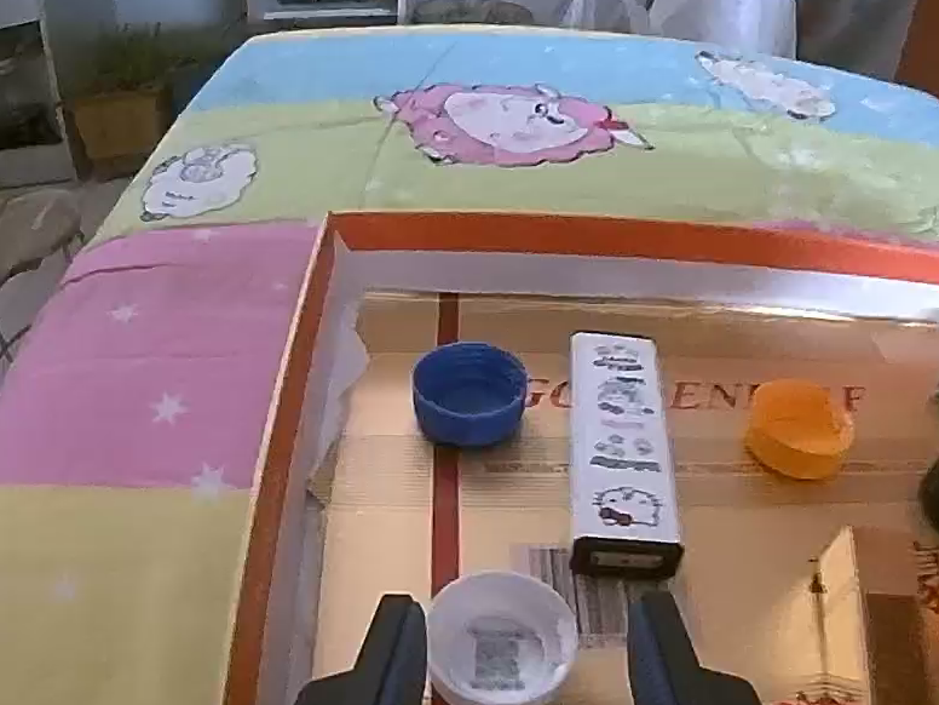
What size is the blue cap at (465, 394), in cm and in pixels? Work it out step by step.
Physical size ~ 2.9 cm
Edges: (413, 394), (525, 394)
Apparent size = 525 - 413 = 112 px
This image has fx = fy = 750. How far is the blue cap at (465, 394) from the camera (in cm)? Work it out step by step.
Depth = focal length * physical size / apparent size = 750 * 2.9 / 112 = 19.4 cm
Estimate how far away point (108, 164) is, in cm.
150.1
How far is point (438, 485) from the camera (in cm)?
18.3
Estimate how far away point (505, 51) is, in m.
0.426
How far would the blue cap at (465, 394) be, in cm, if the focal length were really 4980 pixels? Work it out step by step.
Depth = focal length * physical size / apparent size = 4980 * 2.9 / 112 = 128.9 cm
